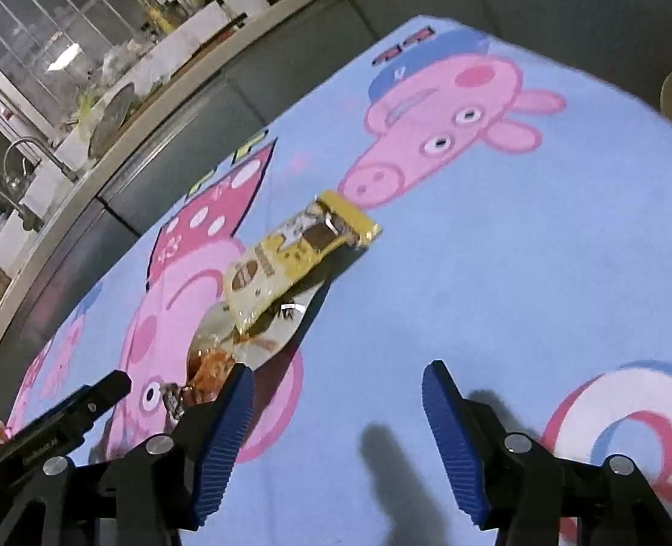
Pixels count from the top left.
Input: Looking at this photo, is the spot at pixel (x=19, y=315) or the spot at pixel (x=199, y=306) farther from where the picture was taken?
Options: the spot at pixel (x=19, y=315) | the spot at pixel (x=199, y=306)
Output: the spot at pixel (x=19, y=315)
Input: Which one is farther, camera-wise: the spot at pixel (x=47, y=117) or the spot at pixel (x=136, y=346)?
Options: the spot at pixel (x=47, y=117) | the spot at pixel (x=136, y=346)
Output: the spot at pixel (x=47, y=117)
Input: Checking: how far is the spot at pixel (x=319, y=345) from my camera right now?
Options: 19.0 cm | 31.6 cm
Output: 19.0 cm
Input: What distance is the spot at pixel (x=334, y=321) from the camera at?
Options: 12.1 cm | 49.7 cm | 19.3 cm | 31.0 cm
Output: 19.3 cm
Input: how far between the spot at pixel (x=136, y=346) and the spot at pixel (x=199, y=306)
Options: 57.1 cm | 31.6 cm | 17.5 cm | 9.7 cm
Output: 9.7 cm
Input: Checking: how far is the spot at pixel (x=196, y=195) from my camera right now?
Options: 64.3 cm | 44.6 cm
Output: 44.6 cm
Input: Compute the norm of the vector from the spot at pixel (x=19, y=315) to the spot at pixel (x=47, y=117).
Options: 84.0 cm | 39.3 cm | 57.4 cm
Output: 84.0 cm
